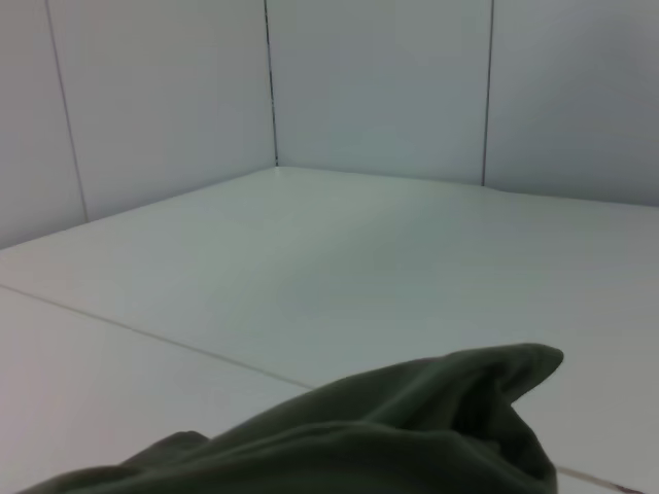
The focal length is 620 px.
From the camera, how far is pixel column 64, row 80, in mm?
797 mm
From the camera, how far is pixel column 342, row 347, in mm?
480 mm
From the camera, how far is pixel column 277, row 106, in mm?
1099 mm
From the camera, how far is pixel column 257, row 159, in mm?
1107 mm
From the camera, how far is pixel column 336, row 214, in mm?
835 mm
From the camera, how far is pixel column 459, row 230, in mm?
748 mm
